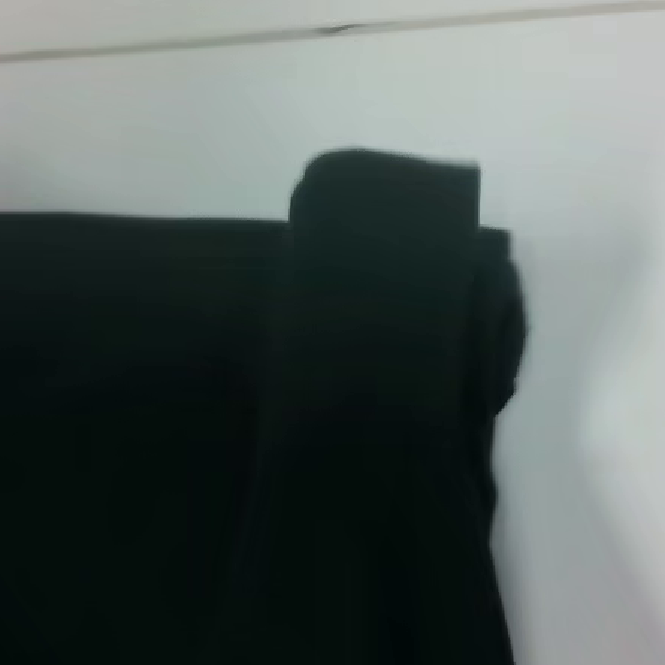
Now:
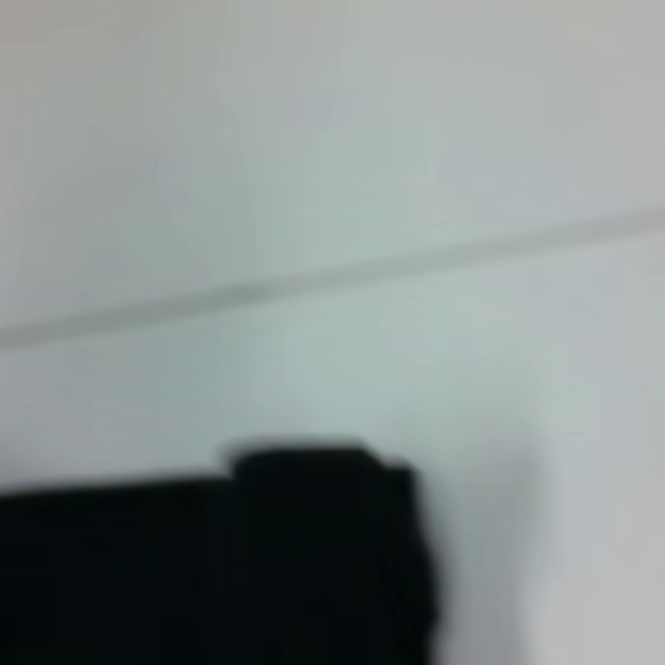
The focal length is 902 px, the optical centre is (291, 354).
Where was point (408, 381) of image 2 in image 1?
[466, 138]
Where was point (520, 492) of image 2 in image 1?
[581, 262]
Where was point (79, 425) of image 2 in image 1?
[87, 157]
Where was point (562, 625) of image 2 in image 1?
[612, 398]
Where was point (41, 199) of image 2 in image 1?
out of view
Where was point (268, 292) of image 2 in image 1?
[313, 29]
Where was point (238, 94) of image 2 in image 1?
out of view
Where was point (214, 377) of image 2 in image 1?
[244, 117]
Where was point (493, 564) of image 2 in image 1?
[543, 332]
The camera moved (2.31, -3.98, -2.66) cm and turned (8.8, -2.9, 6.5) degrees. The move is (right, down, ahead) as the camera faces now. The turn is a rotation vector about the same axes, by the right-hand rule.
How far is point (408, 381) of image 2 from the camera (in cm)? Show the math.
Match in image 1: (466, 138)
Lens distortion: small
Without the rotation = (466, 138) rotated by (-8.8, 2.9, -6.5) degrees = (491, 258)
Shift in y = 258 - 381 = -123 px
Pixels from centre = 258 - 354 = -96 px
Depth = (focal length * move down - pixels from centre * move ahead) / shift = (902 * (-3.98) - (-96) * (-2.66)) / (-123) = (-3589.96 - 255.36) / (-123) = -3845.32 / (-123) = 31.3 cm
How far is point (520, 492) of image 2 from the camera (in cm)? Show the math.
Match in image 1: (581, 262)
Lens distortion: small
Without the rotation = (581, 262) rotated by (-8.8, 2.9, -6.5) degrees = (625, 365)
Shift in y = 365 - 492 = -127 px
Pixels from centre = 365 - 354 = 11 px
Depth = (focal length * move down - pixels from centre * move ahead) / shift = (902 * (-3.98) - 11 * (-2.66)) / (-127) = (-3589.96 - (-29.26)) / (-127) = -3560.7 / (-127) = 28.0 cm
